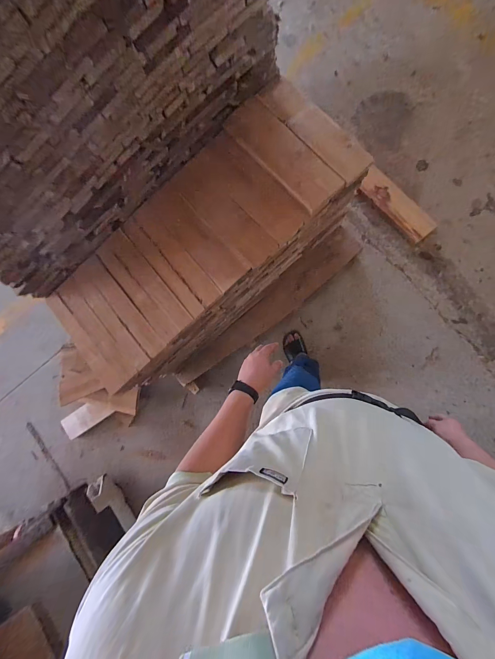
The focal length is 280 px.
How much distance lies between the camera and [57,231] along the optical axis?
0.948 metres

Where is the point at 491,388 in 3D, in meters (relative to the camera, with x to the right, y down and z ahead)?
(1.141, 0.275, 1.332)

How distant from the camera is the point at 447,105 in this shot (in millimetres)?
1390

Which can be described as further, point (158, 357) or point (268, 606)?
point (158, 357)

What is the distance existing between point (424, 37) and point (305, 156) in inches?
51.67

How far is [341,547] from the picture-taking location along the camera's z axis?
0.206 metres

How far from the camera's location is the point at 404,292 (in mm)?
1406

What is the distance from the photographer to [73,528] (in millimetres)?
773

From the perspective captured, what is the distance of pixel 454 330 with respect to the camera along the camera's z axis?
137.9 cm

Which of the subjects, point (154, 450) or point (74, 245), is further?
point (154, 450)

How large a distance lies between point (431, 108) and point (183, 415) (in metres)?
1.998

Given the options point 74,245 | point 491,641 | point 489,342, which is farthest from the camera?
point 489,342

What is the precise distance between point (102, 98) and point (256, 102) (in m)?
0.523

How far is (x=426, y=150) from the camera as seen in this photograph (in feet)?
4.710

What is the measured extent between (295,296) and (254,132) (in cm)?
71.8

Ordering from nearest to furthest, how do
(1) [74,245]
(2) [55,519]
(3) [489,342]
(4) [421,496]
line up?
(4) [421,496] < (2) [55,519] < (1) [74,245] < (3) [489,342]

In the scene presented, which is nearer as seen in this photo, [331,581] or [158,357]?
[331,581]

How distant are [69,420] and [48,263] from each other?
3.434 ft

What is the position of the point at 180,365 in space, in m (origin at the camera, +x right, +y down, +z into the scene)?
(-0.350, 0.191, 1.487)

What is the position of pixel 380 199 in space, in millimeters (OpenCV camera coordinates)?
(676, -660, 1441)

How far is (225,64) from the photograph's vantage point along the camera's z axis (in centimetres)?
85.9

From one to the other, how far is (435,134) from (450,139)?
0.072 metres

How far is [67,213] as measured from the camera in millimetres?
915
